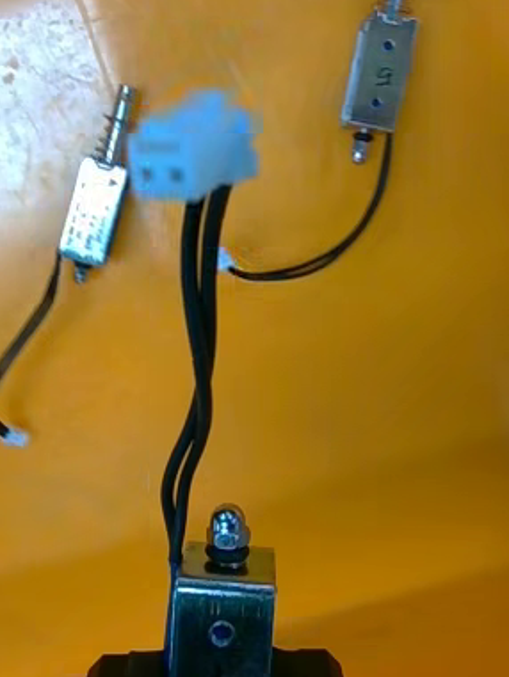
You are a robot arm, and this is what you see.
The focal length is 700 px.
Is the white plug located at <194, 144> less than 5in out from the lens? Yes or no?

No.

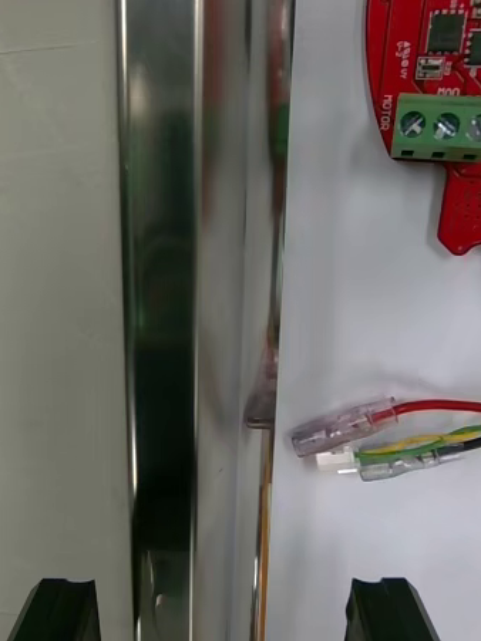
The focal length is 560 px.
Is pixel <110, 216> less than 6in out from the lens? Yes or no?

Yes.

